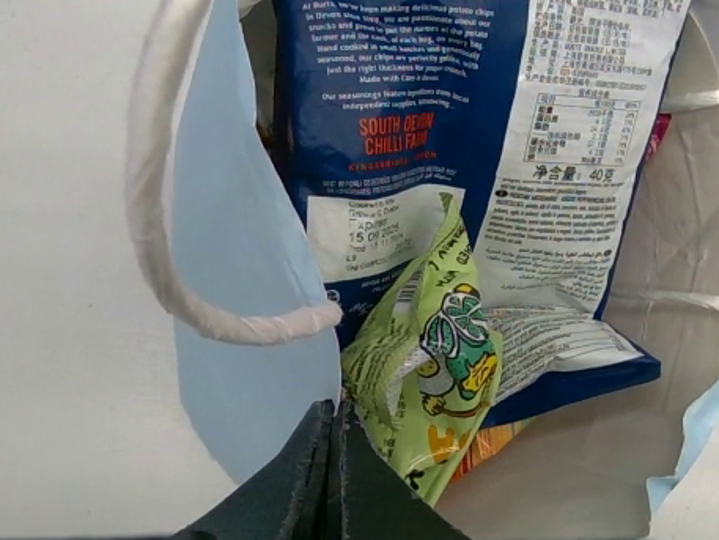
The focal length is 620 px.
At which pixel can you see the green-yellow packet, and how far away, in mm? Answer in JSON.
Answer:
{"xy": [433, 350], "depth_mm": 167}

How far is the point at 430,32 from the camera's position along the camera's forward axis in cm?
17.5

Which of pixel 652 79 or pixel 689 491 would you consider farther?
pixel 689 491

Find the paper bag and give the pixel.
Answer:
[228, 255]

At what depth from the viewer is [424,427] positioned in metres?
0.17

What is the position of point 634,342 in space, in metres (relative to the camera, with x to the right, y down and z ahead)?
(0.108, 0.028, 0.235)

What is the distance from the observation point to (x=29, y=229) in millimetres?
392

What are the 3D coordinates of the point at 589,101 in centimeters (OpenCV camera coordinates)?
(7.2, -5.2, 19.3)

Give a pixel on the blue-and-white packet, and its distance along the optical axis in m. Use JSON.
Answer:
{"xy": [490, 114], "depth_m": 0.187}

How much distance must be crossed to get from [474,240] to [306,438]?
10.7cm

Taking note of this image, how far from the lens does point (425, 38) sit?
0.17m

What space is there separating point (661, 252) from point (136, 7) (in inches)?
15.28

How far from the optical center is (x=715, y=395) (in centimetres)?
19.9

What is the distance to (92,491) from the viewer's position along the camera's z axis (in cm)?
34.9

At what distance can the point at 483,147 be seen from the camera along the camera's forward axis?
19.1 cm

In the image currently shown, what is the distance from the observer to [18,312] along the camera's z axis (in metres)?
0.38

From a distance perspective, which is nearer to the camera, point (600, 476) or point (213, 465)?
point (600, 476)

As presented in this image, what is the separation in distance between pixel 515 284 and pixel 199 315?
0.12 m

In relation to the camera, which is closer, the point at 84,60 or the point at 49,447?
the point at 49,447

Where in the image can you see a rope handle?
[165,131]

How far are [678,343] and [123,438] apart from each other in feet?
0.99
